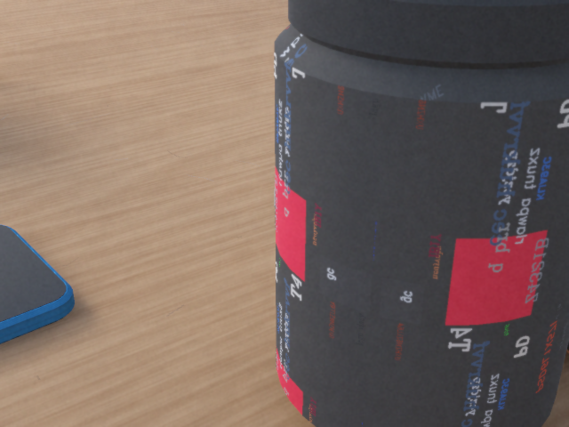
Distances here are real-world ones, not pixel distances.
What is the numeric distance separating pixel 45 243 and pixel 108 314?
62 millimetres

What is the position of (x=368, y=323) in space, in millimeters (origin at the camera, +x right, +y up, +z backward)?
(20, -26, -174)

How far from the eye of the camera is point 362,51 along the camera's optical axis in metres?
0.150

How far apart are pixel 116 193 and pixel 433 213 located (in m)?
0.219

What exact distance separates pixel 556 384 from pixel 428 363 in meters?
0.050

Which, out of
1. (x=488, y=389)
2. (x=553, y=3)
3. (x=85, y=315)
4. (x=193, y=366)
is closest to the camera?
(x=553, y=3)

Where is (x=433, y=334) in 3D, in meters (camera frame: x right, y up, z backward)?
(0.035, -0.028, -0.170)

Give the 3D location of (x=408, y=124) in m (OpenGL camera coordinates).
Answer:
(0.025, 0.018, -0.148)

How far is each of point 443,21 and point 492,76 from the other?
0.050ft

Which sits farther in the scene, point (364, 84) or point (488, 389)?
point (488, 389)

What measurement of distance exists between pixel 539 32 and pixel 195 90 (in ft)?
1.171

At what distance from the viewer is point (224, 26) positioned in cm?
63.1

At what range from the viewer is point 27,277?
264 mm

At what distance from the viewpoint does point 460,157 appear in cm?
14.9

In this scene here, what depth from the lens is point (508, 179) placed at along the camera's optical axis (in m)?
0.151

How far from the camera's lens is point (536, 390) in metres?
0.188

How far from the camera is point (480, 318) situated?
0.550 ft

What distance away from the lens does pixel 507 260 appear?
0.161 m

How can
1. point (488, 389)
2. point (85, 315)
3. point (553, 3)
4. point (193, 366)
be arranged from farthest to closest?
point (85, 315) → point (193, 366) → point (488, 389) → point (553, 3)

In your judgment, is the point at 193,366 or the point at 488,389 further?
the point at 193,366

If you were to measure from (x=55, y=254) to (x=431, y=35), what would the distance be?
202 millimetres

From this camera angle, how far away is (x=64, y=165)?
0.371 metres
